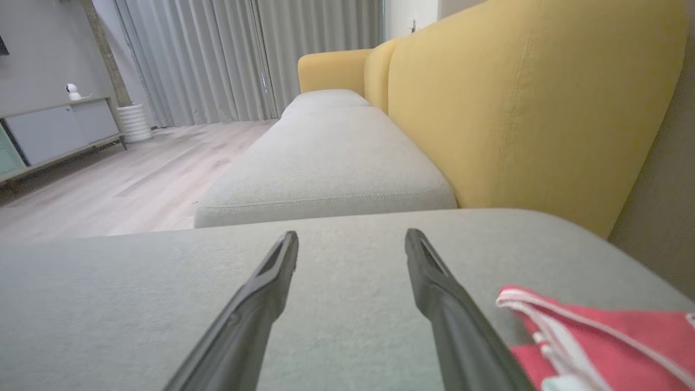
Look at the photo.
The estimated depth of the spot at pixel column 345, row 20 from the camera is 297.8 cm.
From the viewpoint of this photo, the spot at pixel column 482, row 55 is 46.4 cm away.
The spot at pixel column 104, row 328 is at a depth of 21.4 cm.
